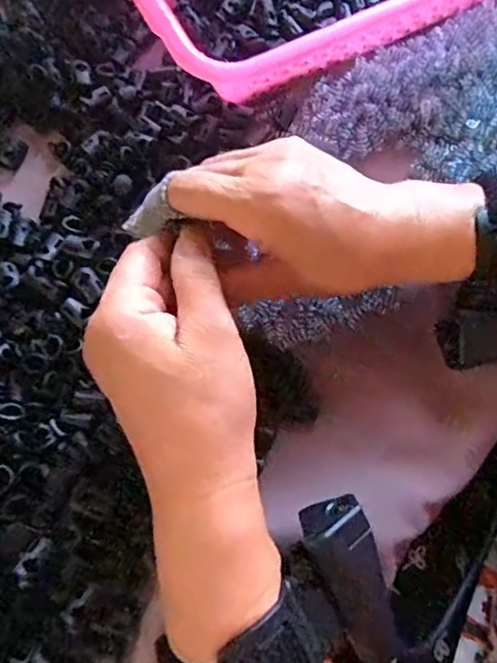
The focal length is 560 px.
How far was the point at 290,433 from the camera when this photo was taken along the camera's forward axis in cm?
31.2

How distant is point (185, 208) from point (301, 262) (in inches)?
2.37

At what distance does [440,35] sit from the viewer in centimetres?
36.0

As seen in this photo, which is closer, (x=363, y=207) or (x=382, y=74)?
(x=363, y=207)

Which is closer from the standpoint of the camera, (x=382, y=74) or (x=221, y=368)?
(x=221, y=368)

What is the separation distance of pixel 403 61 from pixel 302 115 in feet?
0.265

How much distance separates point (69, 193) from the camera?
0.346 meters

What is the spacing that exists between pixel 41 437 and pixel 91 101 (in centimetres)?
20.4

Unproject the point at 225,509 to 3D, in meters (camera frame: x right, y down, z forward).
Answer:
(-0.008, 0.071, 0.239)

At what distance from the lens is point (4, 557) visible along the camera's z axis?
0.286 meters

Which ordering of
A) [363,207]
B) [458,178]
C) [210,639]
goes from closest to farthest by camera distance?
1. [210,639]
2. [363,207]
3. [458,178]

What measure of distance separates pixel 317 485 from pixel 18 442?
0.154 metres

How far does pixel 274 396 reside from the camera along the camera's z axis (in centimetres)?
31.6

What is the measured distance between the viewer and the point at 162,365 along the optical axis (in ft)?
0.770

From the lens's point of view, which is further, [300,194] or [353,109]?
[353,109]

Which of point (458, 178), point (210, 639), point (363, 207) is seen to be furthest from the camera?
point (458, 178)

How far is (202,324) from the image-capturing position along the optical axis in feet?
0.796

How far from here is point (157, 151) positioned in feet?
1.140

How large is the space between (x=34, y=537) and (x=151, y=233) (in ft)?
0.504

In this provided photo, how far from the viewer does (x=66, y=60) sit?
36.8 centimetres

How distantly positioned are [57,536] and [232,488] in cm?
10.4

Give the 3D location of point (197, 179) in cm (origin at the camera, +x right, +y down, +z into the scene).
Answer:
(-2.3, -7.1, 25.8)

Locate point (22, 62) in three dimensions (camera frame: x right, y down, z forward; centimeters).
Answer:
(-14.5, -17.5, 36.4)
